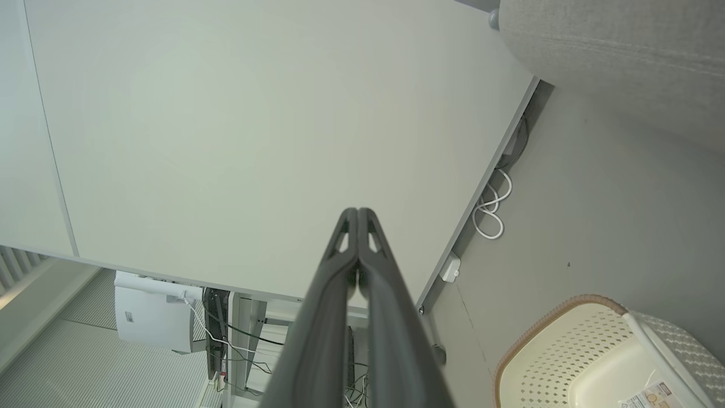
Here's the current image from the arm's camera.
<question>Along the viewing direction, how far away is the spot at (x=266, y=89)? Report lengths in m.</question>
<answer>About 0.631 meters from the camera.</answer>
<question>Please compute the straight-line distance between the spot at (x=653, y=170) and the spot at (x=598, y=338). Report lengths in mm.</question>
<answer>Straight line: 285 millimeters.</answer>
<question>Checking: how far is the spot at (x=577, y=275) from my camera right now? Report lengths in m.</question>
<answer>Depth: 0.519 meters.</answer>
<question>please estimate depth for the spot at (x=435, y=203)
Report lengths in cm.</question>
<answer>The spot at (x=435, y=203) sits about 80.3 centimeters away.</answer>
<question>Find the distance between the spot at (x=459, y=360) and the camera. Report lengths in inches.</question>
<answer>About 32.5 inches from the camera.</answer>
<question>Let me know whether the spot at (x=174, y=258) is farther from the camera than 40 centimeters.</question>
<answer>Yes.</answer>
